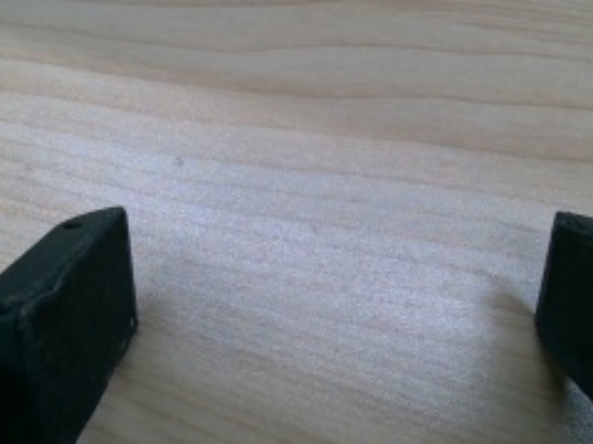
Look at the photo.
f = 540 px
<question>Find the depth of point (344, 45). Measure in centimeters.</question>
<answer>13.6</answer>
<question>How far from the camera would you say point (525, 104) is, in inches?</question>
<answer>5.0</answer>
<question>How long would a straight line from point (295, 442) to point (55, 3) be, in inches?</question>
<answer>5.0</answer>
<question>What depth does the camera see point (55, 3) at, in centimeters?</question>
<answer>14.2</answer>
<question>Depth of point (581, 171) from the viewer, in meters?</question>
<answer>0.119</answer>
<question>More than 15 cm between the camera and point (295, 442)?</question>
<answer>No</answer>
